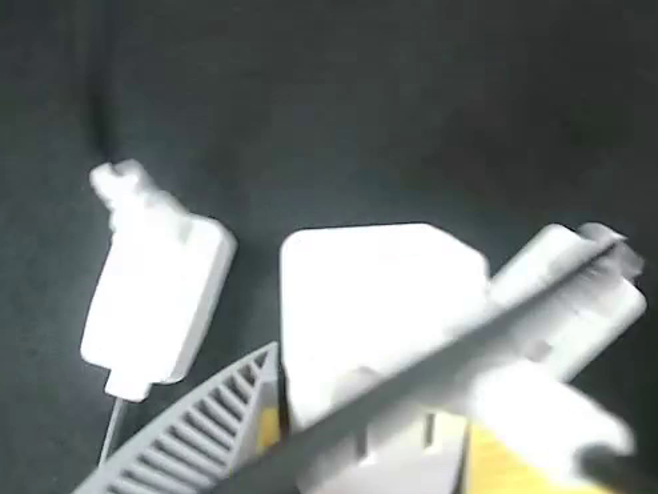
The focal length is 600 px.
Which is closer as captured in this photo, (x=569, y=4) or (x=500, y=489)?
(x=500, y=489)

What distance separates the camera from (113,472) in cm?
8.7

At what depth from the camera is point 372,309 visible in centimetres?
10.0

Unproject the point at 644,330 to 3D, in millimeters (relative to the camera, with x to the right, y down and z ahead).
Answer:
(88, 23, 170)

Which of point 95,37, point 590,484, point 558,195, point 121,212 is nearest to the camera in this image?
point 590,484

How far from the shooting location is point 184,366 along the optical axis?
16.5cm

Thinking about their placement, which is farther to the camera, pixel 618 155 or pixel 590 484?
pixel 618 155

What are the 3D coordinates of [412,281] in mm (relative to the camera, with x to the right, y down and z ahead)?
(14, 6, 102)

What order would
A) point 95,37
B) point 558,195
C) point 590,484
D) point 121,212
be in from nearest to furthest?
point 590,484 → point 121,212 → point 558,195 → point 95,37

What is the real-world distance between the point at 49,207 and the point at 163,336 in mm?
64

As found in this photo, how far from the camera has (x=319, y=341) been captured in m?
0.099

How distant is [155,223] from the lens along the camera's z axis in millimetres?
153

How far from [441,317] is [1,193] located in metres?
0.156

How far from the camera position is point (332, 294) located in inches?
3.98

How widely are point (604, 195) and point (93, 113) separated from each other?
0.158 m

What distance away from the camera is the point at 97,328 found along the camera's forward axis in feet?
0.535

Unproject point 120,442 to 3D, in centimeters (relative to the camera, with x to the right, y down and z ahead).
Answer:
(-6.0, 5.6, 17.1)

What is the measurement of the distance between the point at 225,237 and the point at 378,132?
58 millimetres

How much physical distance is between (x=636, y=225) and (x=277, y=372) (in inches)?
4.71

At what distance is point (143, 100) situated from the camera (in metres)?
0.196

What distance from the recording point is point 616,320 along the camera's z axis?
0.158 meters

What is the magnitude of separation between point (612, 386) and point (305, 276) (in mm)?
109

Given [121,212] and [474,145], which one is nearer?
[121,212]
